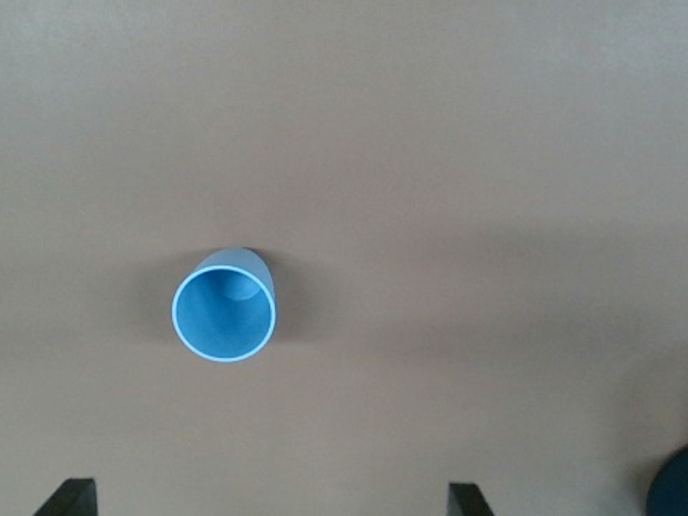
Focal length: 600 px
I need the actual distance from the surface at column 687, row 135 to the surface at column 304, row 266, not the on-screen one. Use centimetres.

36

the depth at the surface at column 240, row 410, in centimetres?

59

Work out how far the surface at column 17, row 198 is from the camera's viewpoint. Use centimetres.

52

